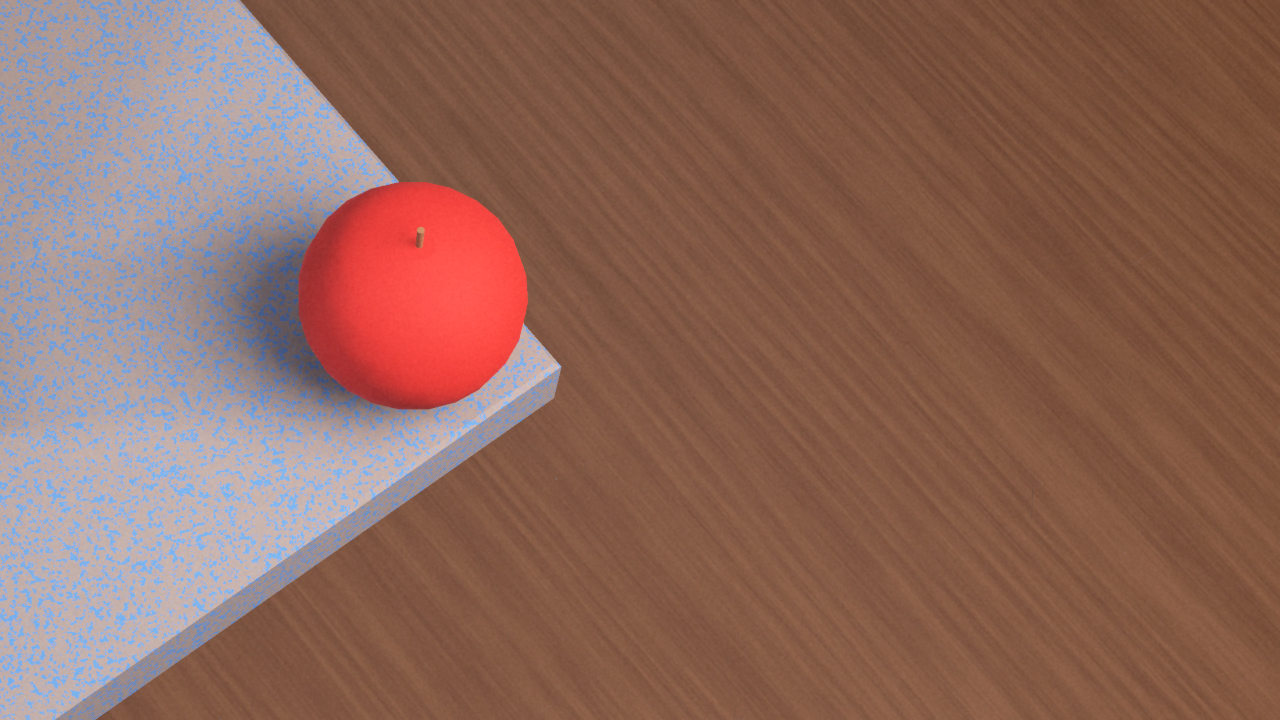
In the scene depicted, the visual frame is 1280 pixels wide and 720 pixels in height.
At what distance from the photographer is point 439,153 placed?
210.0 cm

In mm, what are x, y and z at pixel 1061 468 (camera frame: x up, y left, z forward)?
(-82, -317, 2050)

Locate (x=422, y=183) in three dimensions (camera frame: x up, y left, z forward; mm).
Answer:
(60, 74, 925)

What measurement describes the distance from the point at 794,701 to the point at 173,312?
1051mm

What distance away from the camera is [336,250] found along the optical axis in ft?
2.971

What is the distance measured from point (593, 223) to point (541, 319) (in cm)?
9.4

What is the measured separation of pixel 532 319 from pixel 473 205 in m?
1.125

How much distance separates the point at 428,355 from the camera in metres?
0.901

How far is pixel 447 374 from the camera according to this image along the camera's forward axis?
0.908 meters

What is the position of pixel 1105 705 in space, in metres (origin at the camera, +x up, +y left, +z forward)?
(-0.249, -0.336, 1.969)

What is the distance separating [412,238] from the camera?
0.902 meters

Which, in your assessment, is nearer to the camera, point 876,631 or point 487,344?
point 487,344

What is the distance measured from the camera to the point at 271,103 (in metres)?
1.001

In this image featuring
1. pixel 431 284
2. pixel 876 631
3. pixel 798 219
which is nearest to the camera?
pixel 431 284

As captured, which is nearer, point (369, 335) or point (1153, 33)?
point (369, 335)

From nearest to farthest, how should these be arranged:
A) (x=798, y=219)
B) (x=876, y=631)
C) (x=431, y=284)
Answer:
(x=431, y=284) → (x=876, y=631) → (x=798, y=219)

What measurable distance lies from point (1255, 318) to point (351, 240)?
4.445ft

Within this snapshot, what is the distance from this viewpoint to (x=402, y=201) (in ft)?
2.990

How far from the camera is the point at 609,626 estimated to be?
1.946m

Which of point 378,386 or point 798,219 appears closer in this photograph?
point 378,386

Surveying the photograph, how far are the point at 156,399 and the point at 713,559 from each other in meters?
1.068

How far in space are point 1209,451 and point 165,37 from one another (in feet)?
4.071

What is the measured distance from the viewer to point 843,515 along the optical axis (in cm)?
200.9
